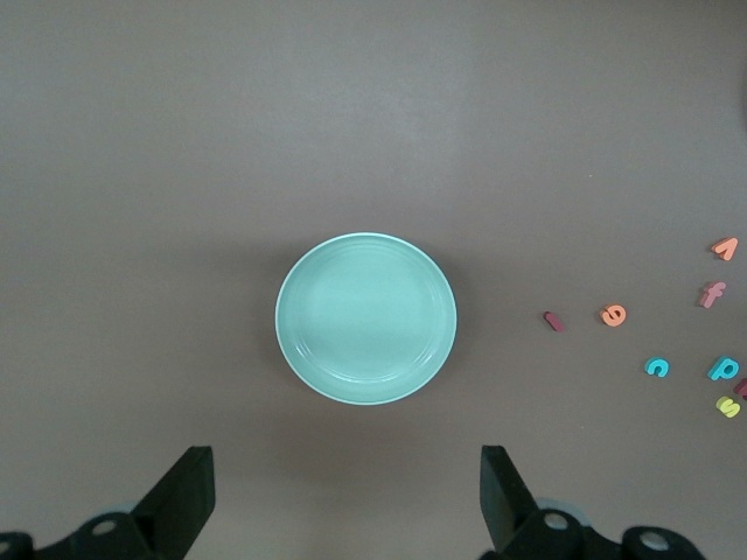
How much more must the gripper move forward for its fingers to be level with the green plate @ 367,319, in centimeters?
It's 35.4 centimeters.
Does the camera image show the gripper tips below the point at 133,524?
No.
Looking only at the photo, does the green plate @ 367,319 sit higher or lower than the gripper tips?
In the photo, the green plate @ 367,319 appears higher than the gripper tips.
